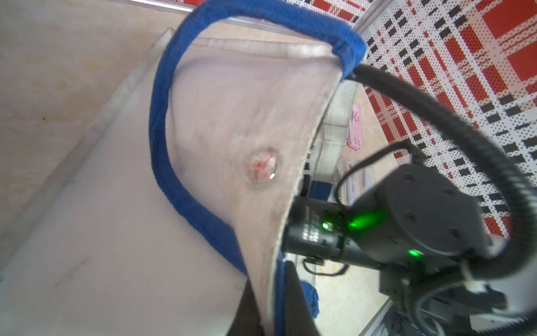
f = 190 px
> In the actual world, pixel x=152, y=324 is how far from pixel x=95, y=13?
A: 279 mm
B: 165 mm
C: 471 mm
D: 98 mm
C
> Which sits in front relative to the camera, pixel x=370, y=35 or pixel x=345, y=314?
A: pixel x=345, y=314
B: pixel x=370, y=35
A
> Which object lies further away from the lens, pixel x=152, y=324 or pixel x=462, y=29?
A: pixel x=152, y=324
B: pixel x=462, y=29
B
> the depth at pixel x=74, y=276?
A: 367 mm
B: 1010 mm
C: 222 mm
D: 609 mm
C
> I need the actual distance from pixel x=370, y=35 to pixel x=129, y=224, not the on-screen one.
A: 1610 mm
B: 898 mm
B
